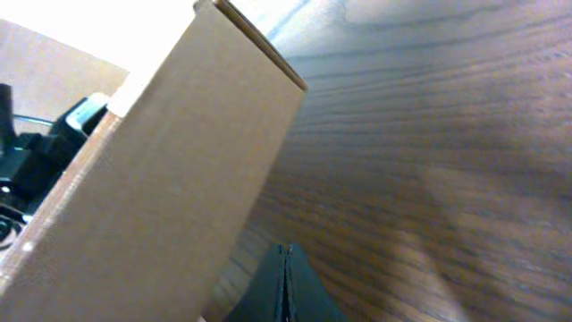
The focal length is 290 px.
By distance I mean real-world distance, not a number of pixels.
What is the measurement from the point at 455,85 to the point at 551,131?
3.8 centimetres

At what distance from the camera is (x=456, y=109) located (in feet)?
0.38

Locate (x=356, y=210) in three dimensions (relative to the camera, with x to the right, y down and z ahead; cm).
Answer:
(3.5, 2.4, 14.0)

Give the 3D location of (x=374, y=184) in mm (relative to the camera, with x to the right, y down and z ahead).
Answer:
(43, 12, 135)

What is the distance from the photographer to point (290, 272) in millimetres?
73

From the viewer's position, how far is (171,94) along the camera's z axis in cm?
6.6

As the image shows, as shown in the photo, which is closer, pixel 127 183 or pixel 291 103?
pixel 127 183

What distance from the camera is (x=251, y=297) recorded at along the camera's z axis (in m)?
0.06

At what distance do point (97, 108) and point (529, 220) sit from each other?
32.2cm

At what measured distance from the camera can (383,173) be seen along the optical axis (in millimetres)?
134

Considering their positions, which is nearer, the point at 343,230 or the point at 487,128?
the point at 487,128

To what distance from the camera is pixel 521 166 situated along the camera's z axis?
94mm

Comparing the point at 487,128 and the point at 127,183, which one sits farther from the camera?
the point at 487,128

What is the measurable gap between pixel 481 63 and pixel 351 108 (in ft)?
0.21

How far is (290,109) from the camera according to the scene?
88 mm

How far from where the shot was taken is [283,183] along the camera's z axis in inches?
7.48

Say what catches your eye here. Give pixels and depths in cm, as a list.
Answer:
- container wall (153,197): 6.4 cm

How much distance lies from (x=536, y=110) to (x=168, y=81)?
0.370 ft
